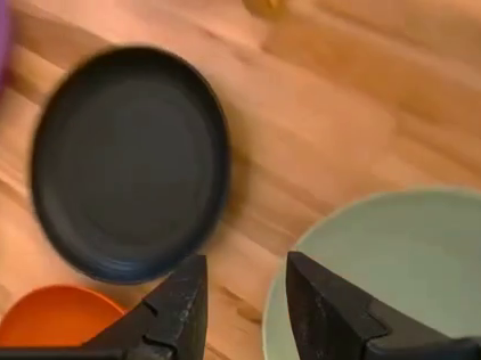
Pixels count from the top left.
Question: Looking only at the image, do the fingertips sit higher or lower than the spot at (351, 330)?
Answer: Higher

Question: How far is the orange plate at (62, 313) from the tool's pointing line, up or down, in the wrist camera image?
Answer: 15.9cm down

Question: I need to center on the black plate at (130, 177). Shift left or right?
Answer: Left

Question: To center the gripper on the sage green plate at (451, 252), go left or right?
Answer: Right

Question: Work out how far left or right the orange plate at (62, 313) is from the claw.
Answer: 15.1cm left

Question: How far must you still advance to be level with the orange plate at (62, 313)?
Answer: 18.9cm

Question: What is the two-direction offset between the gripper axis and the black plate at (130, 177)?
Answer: 8.3cm left and 3.4cm down

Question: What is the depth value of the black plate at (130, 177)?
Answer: 32.4cm

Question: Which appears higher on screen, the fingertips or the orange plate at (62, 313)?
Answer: The fingertips

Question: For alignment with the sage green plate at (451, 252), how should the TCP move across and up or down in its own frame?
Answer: 14.8cm right and 5.8cm down

